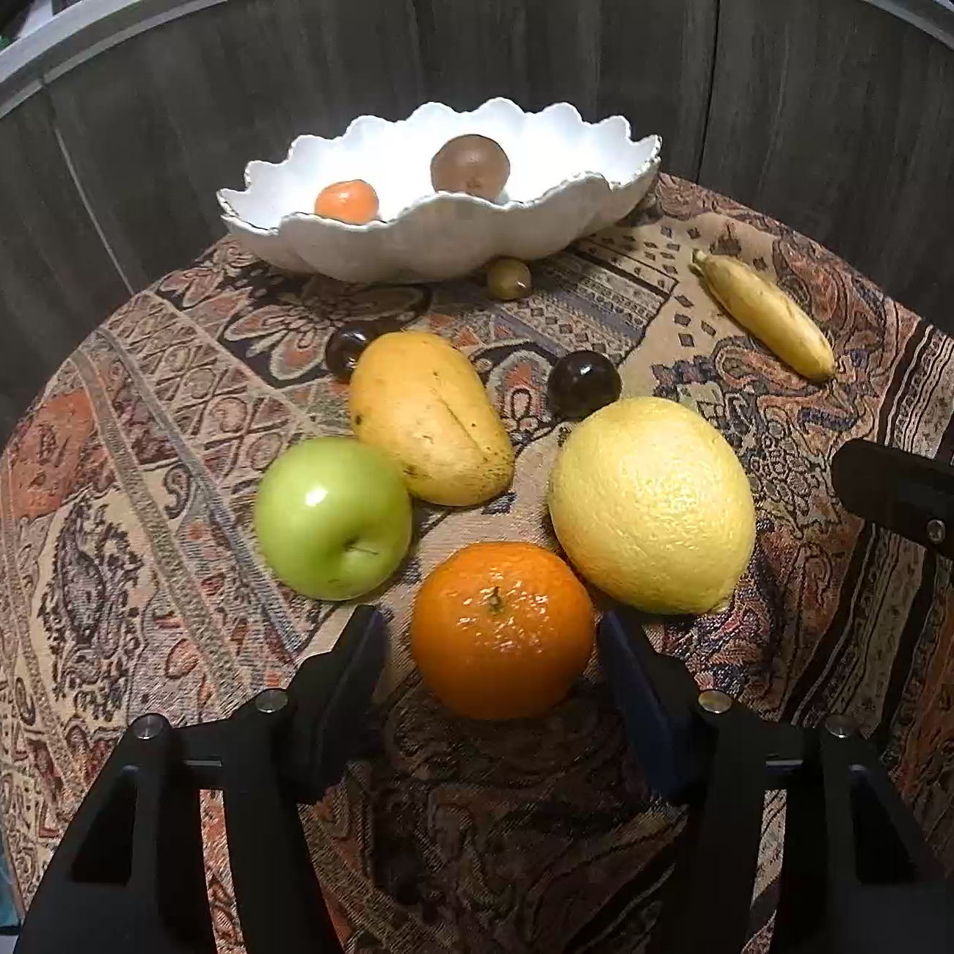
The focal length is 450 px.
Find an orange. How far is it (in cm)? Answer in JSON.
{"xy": [503, 621], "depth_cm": 9.7}
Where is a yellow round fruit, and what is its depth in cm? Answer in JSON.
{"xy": [650, 501], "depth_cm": 10.0}
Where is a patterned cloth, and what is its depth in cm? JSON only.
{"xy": [124, 591], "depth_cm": 13.7}
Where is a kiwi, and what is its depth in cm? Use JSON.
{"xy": [470, 164], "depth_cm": 23.3}
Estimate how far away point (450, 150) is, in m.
0.234
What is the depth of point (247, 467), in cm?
16.5
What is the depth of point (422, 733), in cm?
11.3
